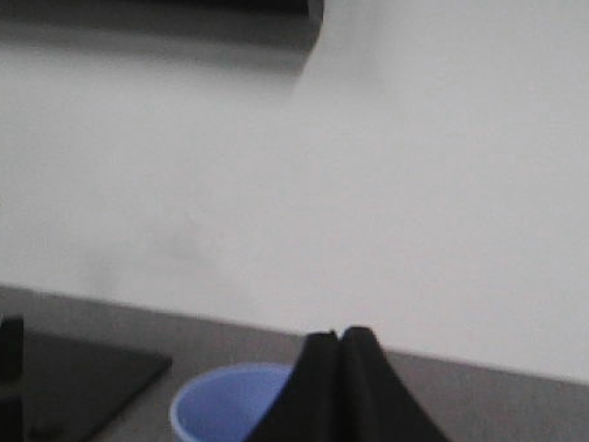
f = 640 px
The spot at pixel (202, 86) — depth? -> 0.616 m.
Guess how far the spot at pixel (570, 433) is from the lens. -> 0.498 m.
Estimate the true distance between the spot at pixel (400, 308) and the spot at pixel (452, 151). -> 0.162 m.
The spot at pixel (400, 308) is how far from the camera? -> 0.625 m.
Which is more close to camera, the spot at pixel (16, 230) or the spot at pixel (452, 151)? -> The spot at pixel (452, 151).
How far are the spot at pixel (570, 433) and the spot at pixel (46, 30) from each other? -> 0.592 m.
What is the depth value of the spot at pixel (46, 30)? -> 0.636 m.
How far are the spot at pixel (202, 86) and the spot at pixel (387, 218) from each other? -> 0.217 m.
